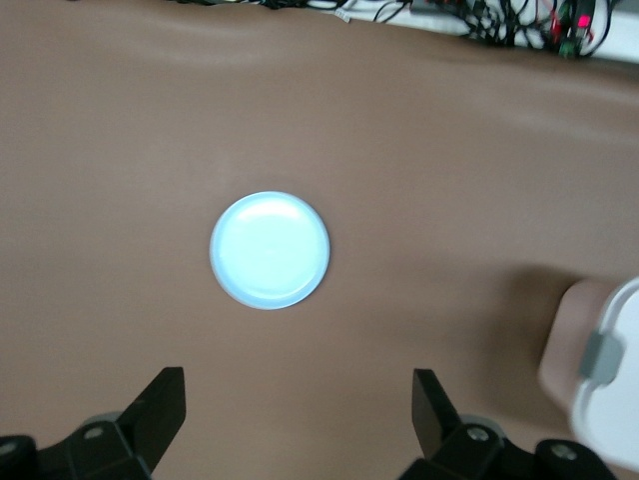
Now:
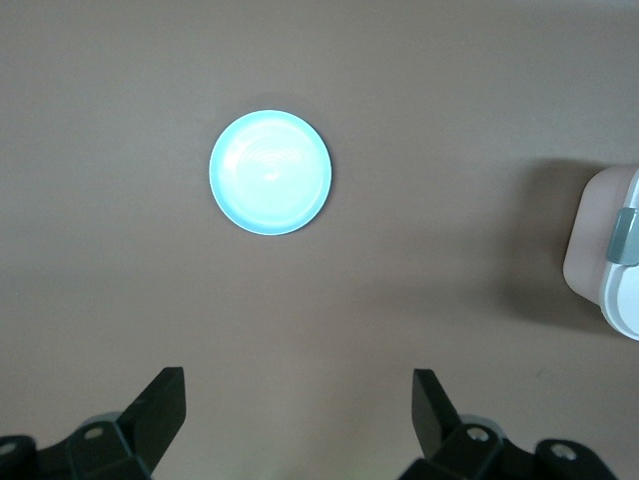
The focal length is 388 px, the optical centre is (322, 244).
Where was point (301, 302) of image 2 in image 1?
[286, 375]
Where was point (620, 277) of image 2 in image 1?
[589, 396]
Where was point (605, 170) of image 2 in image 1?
[583, 281]
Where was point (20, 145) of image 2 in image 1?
[34, 195]
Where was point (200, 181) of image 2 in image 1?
[202, 248]
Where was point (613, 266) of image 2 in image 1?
[584, 382]
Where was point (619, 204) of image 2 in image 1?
[593, 320]
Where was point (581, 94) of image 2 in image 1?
[564, 208]
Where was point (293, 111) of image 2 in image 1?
[298, 196]
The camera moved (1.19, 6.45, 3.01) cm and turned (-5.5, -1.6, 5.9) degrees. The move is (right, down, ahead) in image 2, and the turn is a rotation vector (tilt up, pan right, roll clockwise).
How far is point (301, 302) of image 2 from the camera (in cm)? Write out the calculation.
Same point in image 1: (286, 375)
Lens distortion: small
Without the rotation = (286, 375) rotated by (5.5, 1.6, -5.9) degrees = (309, 337)
Shift in y = 337 - 302 = 35 px
Pixels from centre = 337 - 244 = 93 px
Depth = (focal length · move down - pixels from centre · move ahead) / shift = (388 · 6.45 - 93 · 3.01) / 35 = (2502.6 - 279.93) / 35 = 2222.67 / 35 = 63.5 cm
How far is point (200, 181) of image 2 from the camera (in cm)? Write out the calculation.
Same point in image 1: (202, 248)
Lens distortion: small
Without the rotation = (202, 248) rotated by (5.5, 1.6, -5.9) degrees = (213, 223)
Shift in y = 223 - 181 = 42 px
Pixels from centre = 223 - 244 = -21 px
Depth = (focal length · move down - pixels from centre · move ahead) / shift = (388 · 6.45 - (-21) · 3.01) / 42 = (2502.6 - (-63.21)) / 42 = 2565.81 / 42 = 61.1 cm
